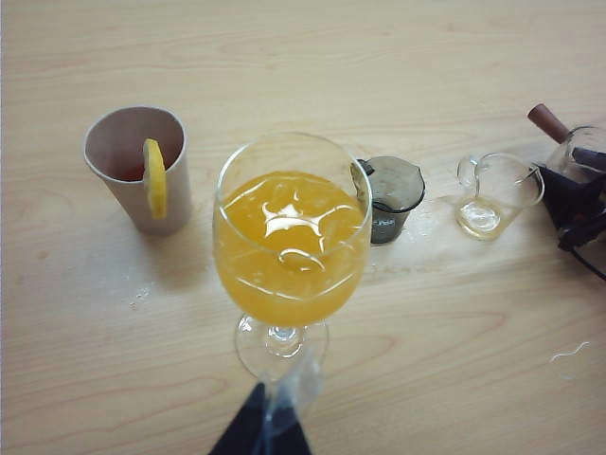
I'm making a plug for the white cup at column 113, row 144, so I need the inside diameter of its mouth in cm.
6.9 centimeters
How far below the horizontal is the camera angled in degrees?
59°
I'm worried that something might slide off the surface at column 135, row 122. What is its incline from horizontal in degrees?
80°
